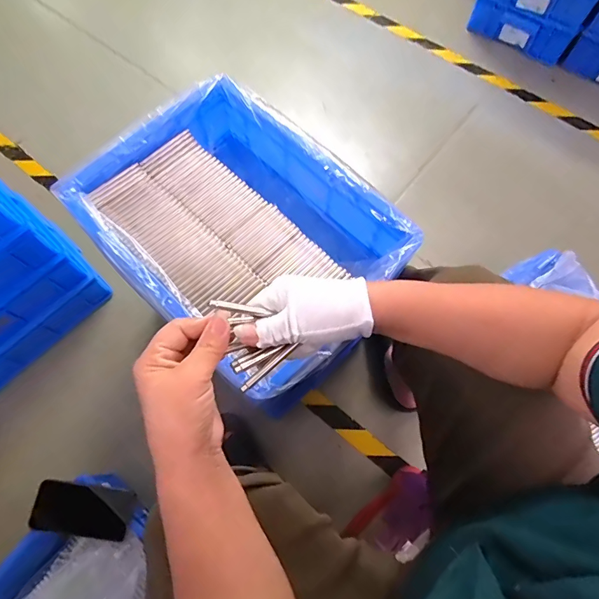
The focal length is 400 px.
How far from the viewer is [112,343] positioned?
2.939 ft

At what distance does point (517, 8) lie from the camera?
106.6 cm

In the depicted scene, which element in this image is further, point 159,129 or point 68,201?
point 159,129

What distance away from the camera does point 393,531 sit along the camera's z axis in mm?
560

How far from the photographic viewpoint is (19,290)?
0.727 m

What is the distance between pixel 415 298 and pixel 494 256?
35.18 inches

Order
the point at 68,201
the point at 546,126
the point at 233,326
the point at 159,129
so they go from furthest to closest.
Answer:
the point at 546,126
the point at 159,129
the point at 68,201
the point at 233,326

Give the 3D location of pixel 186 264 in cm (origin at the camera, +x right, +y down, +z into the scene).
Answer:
(-15.0, -4.7, 53.0)

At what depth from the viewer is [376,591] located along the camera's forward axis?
15.96 inches

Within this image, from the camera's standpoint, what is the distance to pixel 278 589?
308mm

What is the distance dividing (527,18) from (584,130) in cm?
33.8

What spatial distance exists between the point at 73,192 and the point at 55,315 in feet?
1.294

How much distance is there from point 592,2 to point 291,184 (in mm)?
965

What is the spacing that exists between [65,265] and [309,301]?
653 millimetres

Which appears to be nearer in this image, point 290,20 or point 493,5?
point 493,5

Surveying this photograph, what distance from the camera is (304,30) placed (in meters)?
1.172

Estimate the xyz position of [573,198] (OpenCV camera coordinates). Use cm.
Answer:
(72.1, -26.6, 104.6)

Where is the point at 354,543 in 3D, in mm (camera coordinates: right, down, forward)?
(62, 273, 446)

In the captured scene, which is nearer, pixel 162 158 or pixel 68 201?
pixel 68 201

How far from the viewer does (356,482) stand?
781mm

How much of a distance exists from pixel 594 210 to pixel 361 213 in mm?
839

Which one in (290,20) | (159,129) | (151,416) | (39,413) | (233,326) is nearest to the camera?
(151,416)

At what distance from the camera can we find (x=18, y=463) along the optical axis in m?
0.799
